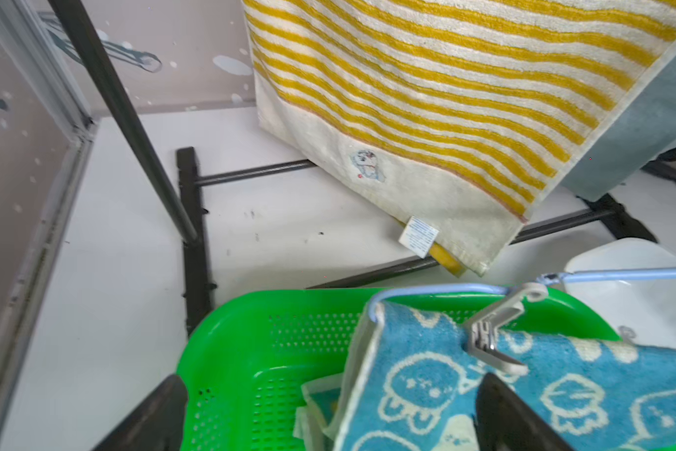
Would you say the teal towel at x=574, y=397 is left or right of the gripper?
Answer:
right
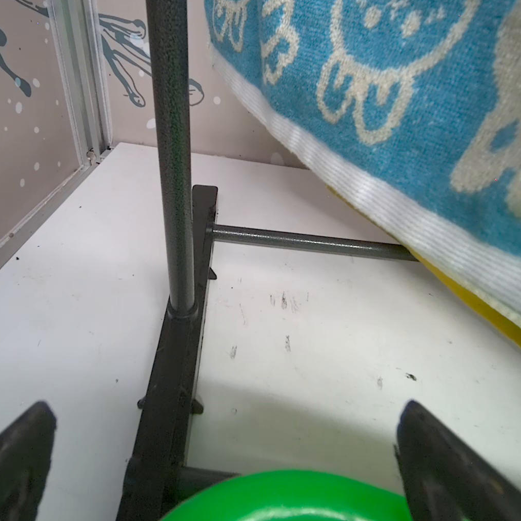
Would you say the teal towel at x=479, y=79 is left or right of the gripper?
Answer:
right
